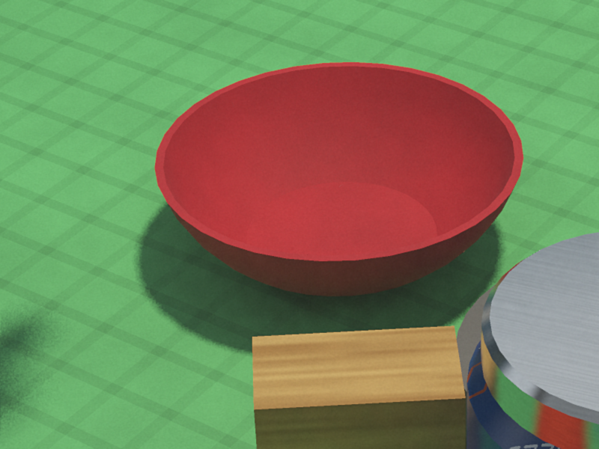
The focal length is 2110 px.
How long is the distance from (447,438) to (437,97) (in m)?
0.20

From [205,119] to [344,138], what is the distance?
5.4cm

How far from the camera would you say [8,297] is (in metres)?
0.72

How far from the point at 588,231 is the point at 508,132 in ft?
0.15

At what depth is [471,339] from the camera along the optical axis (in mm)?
654

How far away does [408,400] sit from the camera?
0.59 meters

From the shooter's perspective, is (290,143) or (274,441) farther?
(290,143)

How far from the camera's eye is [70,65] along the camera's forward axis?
855mm

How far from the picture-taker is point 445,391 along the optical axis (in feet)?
1.94

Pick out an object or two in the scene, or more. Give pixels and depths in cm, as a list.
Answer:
- bowl (339, 174): 76.8 cm

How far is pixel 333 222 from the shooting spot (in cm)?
74.6

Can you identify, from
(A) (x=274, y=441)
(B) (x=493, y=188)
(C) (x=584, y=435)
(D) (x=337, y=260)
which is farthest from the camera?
(B) (x=493, y=188)

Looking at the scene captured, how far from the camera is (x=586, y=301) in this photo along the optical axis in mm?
520

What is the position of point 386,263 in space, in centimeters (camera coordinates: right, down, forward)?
(2.8, 1.2, 67.3)

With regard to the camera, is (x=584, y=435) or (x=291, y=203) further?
(x=291, y=203)

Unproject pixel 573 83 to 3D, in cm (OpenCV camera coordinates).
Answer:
(10.7, -5.5, 82.6)

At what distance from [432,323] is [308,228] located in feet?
0.22

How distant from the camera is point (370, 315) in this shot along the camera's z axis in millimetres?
707
